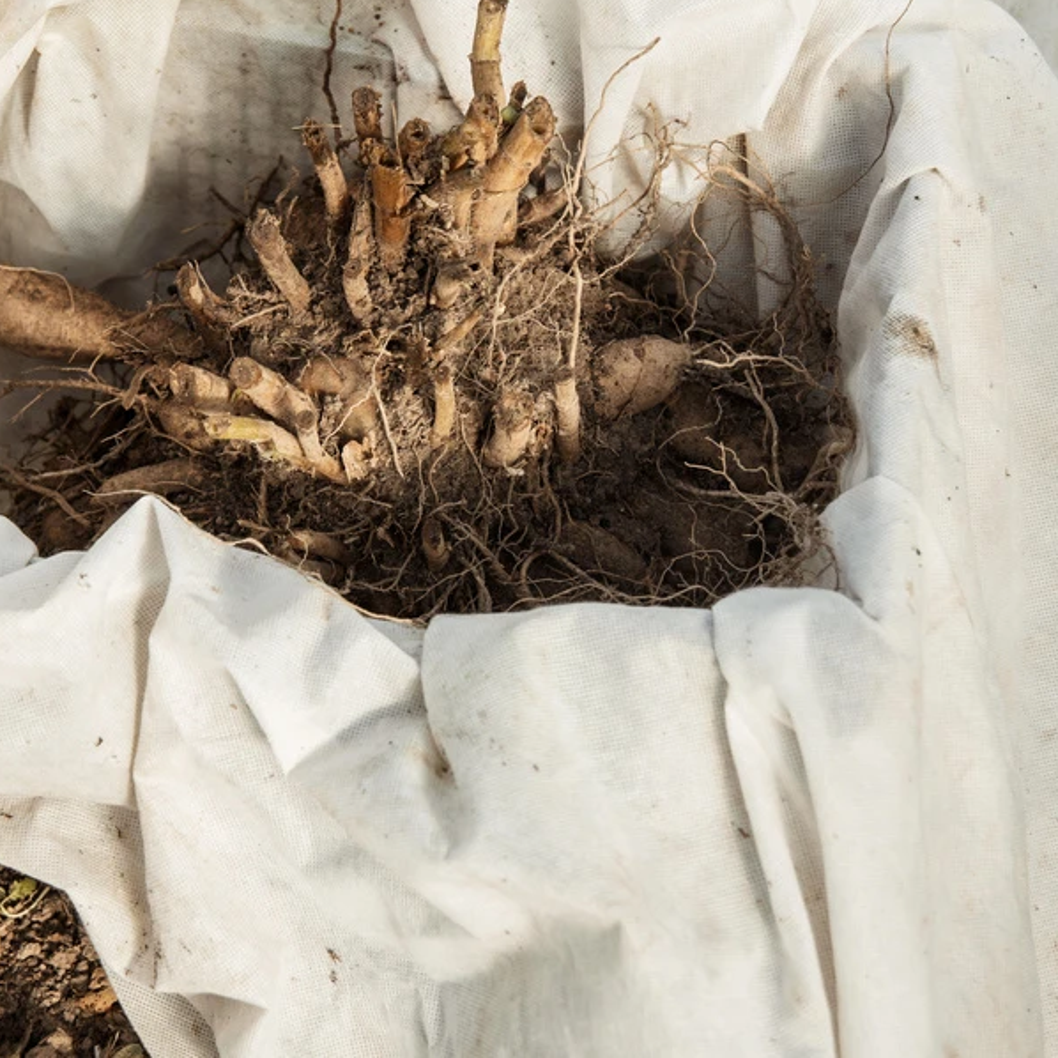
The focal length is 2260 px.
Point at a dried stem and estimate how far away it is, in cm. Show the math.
Location: (512, 174)
Opposite edges: (482, 243), (544, 99)
Size in pixels = sqrt((544 - 482)**2 + (243 - 99)**2) = 157 px
True size ~ 5.9 cm
Distance from the camera = focal length * true size / size in pixels = 2260 * 5.9 / 157 = 84.9 cm
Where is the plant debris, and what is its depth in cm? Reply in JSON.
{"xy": [437, 383], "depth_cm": 86.2}
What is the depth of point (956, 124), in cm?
85.6
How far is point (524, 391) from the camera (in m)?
0.875
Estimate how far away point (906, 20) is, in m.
0.886
